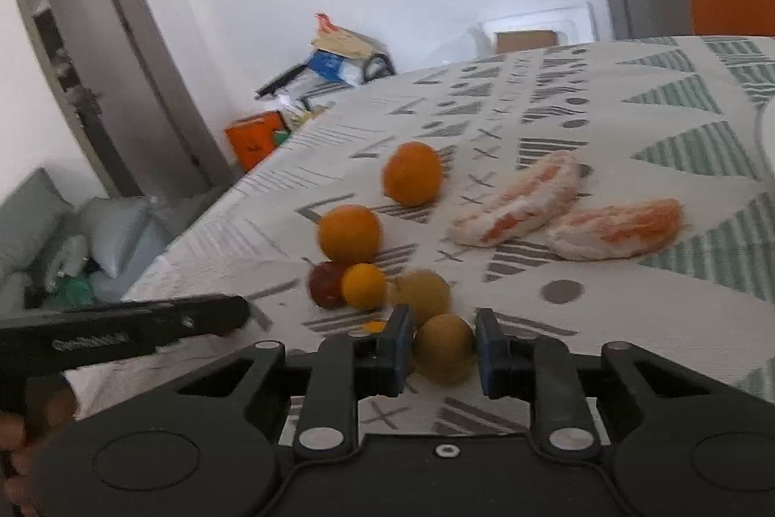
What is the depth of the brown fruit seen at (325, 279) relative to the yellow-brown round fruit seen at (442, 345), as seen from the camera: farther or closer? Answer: farther
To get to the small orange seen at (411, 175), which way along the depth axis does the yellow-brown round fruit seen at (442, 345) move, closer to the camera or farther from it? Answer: farther
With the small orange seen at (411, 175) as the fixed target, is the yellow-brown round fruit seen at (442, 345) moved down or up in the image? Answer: up
